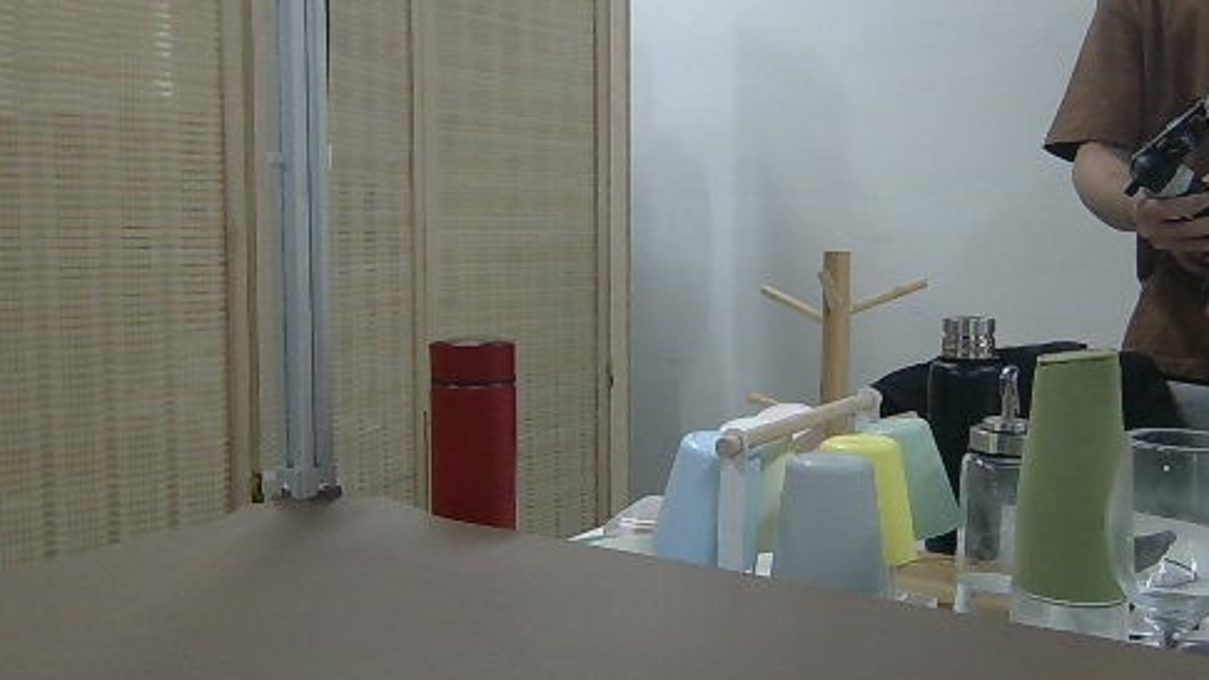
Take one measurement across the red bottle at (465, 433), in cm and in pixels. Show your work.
Physical size ≈ 5.8 cm
Edges: (432, 433), (514, 433)
Size in the image = 514 − 432 = 82 px
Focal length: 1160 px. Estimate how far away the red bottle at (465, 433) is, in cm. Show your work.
Distance = focal length × physical size / size in the image = 1160 × 5.8 / 82 = 82.0 cm
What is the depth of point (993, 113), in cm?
250.9
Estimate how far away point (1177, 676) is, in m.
0.54
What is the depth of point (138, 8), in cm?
123.6
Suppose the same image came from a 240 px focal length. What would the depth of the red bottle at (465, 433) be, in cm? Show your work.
Distance = focal length × physical size / size in the image = 240 × 5.8 / 82 = 17.0 cm
